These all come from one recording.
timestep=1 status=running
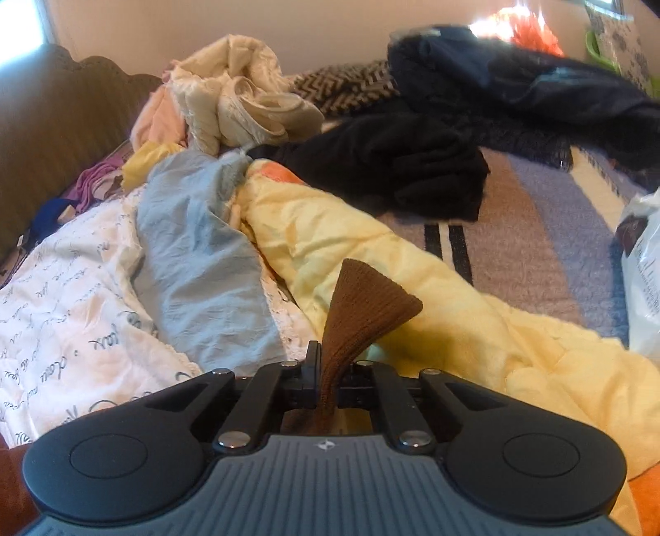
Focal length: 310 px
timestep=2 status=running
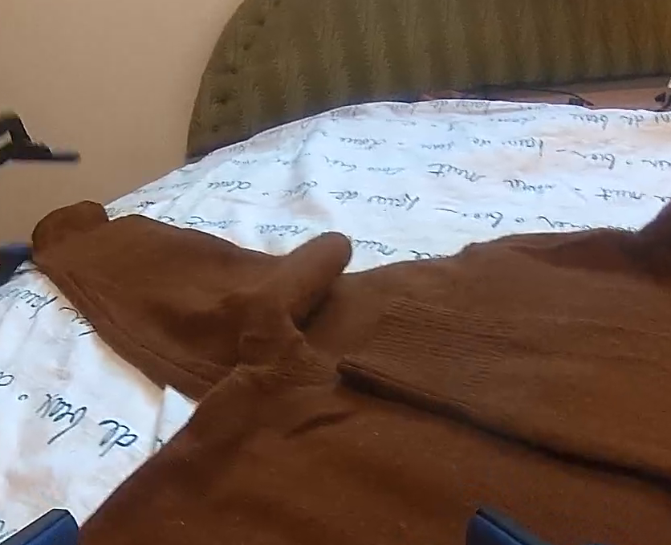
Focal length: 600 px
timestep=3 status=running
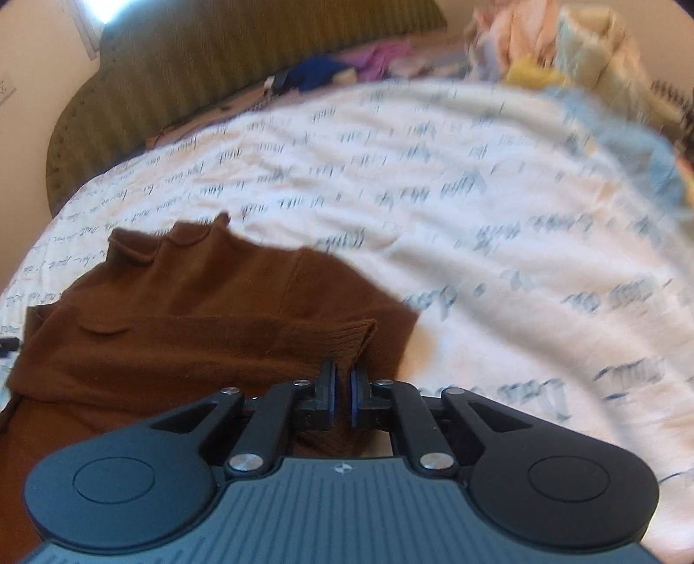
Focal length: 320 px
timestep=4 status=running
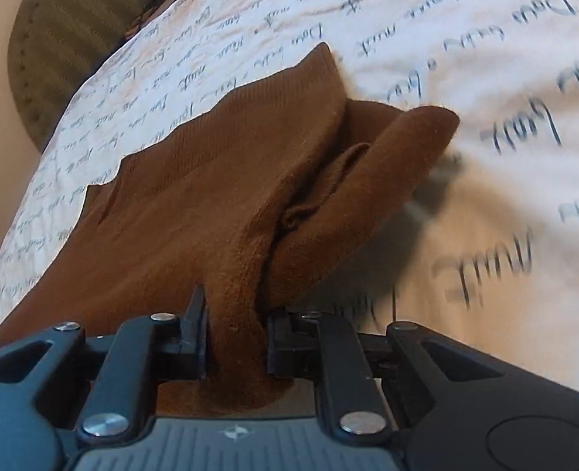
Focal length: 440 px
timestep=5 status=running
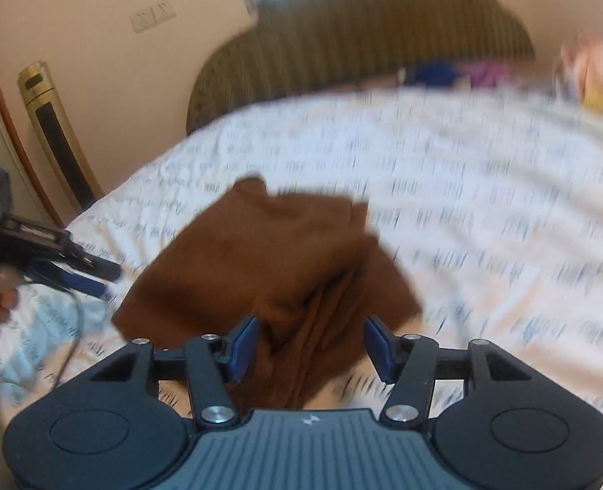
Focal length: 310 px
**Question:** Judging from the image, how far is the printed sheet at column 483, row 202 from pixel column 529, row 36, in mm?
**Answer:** Around 2104 mm.

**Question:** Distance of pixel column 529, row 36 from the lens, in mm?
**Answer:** 1303 mm.

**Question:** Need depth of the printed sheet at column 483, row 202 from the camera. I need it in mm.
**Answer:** 311 mm from the camera.

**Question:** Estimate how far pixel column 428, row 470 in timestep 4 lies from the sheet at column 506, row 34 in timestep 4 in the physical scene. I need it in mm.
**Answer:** I get 222 mm.

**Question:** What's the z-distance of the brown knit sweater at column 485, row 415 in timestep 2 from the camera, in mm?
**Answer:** The camera is 208 mm from the brown knit sweater at column 485, row 415 in timestep 2.

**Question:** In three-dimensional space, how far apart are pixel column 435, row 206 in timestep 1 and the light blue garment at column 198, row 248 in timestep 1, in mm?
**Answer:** Straight line: 215 mm.

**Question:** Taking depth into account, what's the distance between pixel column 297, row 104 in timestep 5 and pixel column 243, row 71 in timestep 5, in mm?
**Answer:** I'd say 507 mm.

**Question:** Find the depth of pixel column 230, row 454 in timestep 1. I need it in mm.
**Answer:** It's roughly 52 mm from the lens.

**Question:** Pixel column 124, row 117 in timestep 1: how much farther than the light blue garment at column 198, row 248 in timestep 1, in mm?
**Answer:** I'd say 1004 mm.

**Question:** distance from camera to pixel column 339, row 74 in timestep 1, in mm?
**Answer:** 471 mm from the camera.

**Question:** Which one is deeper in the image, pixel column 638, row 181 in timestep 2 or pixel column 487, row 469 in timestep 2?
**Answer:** Pixel column 638, row 181 in timestep 2 lies farther out.

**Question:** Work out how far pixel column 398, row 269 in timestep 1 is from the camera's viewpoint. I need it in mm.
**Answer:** 165 mm from the camera.

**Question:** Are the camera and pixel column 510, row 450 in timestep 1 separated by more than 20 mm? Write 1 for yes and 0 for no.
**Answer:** 1

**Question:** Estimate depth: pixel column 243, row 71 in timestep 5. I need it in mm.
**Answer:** It's about 1068 mm away.

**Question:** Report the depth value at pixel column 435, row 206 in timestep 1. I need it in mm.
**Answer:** The camera is 276 mm from pixel column 435, row 206 in timestep 1.

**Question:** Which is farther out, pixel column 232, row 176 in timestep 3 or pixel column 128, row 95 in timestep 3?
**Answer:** Pixel column 128, row 95 in timestep 3.

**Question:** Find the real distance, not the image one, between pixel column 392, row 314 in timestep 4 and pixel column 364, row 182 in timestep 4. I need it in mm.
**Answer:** The distance is about 65 mm.

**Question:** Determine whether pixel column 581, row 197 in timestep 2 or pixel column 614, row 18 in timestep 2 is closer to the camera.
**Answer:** Pixel column 581, row 197 in timestep 2 is the nearer one.

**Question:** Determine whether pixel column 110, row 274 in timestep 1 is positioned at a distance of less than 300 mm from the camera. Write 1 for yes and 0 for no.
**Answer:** 1

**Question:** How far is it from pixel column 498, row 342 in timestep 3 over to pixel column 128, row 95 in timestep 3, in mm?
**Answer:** I get 1182 mm.

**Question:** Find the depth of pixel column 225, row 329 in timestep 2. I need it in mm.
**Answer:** Pixel column 225, row 329 in timestep 2 sits about 267 mm away.

